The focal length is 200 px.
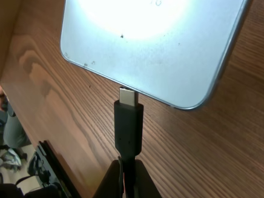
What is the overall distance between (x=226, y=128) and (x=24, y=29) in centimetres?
62.4

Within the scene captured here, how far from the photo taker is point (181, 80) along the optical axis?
6.2 cm

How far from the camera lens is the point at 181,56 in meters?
0.061

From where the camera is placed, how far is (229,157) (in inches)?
9.10

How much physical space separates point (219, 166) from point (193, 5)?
0.746 ft

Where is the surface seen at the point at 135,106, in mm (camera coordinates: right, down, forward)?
(1, 3, 85)

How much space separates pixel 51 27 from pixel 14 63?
23.4 cm

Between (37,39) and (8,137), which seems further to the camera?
(8,137)

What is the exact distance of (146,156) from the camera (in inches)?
11.90

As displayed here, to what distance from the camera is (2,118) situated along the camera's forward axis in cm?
124.1

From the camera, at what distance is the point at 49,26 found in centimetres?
50.4

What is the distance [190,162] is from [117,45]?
22.8cm

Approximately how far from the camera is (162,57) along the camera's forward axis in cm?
6.4

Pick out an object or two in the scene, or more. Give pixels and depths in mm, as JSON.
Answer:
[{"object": "charger", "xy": [129, 131], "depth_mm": 87}]

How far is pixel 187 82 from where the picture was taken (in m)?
0.061

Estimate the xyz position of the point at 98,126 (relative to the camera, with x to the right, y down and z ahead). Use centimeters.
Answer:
(-6.2, 5.1, 37.0)

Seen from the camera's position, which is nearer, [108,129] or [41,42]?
[108,129]

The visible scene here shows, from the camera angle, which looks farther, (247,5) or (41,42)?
(41,42)
